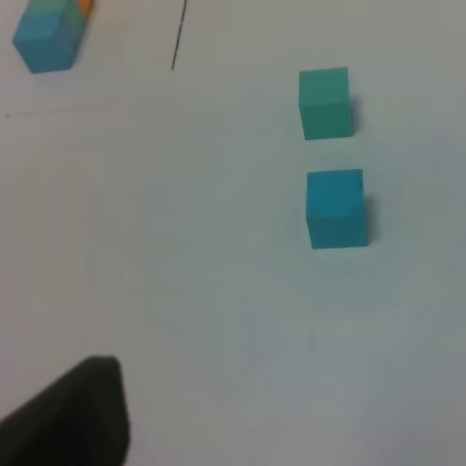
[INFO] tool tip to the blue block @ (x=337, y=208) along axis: 25.4 cm
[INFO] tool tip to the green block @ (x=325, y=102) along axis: 34.1 cm
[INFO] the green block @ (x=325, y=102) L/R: Right
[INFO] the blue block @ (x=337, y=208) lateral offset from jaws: 2.1 cm right
